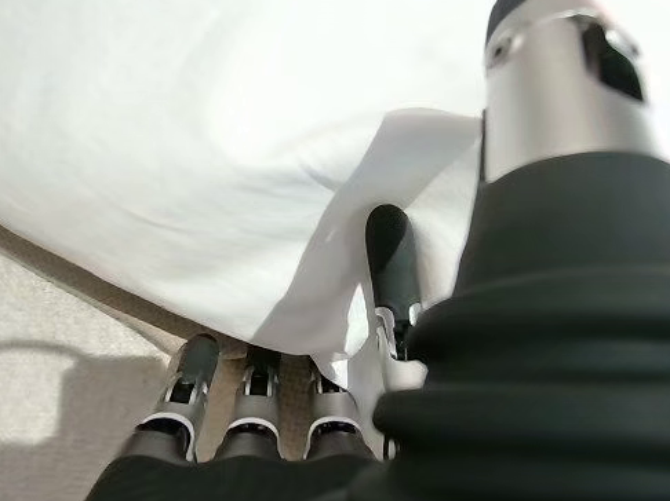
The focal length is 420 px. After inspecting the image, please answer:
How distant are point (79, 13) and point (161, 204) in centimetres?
7.2

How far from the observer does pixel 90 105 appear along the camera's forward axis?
0.435 ft

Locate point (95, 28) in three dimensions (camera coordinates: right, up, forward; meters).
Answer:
(-0.080, 0.075, 0.135)

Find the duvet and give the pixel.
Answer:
(394, 175)

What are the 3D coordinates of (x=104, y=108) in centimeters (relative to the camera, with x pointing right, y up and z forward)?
(-7.5, 4.7, 13.3)

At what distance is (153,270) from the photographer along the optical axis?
14.3 centimetres

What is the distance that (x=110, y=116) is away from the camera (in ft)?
0.43

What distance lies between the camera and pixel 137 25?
136 millimetres

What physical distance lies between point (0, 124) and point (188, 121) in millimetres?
65

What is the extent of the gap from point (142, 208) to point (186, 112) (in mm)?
35

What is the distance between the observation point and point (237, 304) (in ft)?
0.48

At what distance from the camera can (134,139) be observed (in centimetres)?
13.3

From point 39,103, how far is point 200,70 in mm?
55

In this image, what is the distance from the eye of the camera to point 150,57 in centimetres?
13.5

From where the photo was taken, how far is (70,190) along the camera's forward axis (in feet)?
0.44
